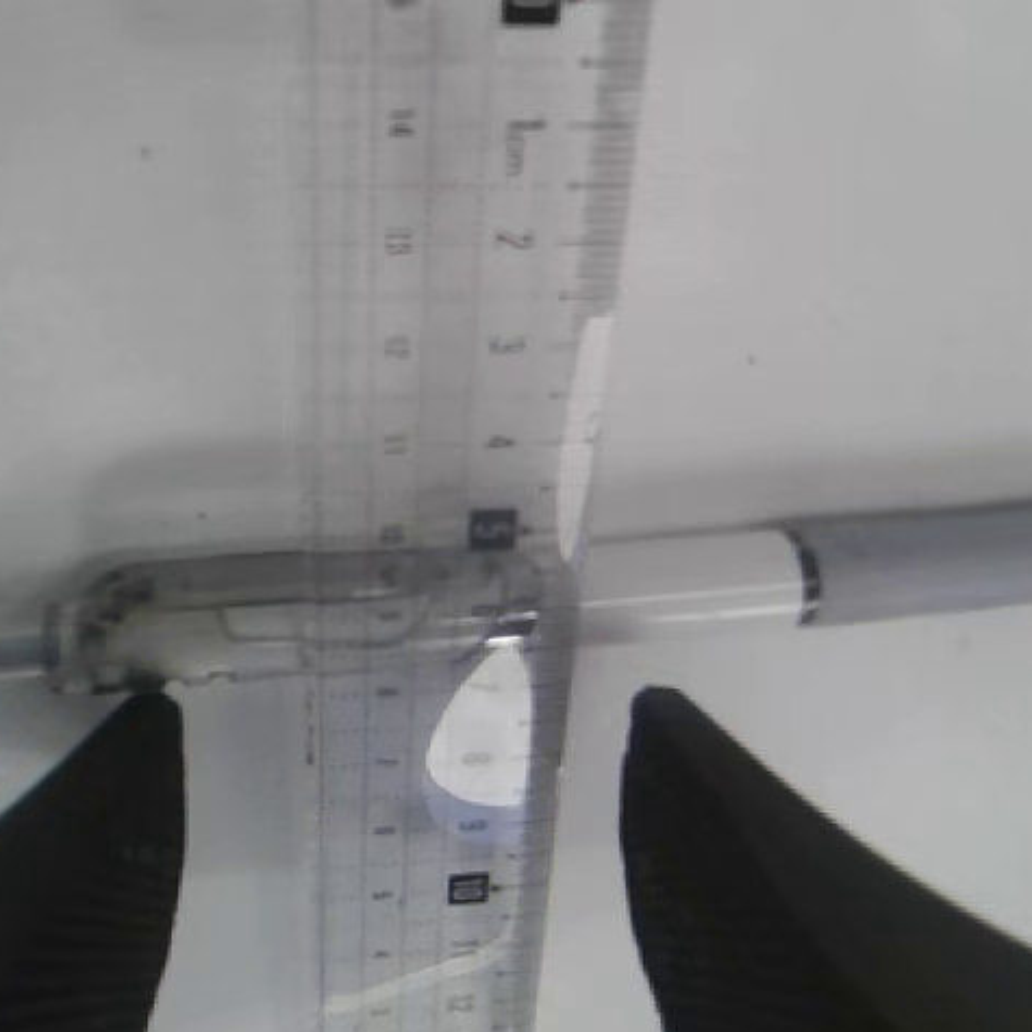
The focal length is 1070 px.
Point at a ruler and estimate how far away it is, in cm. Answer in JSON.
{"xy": [468, 124], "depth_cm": 10.4}
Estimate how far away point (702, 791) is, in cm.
9.4
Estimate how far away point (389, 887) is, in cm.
13.3
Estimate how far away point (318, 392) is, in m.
0.11
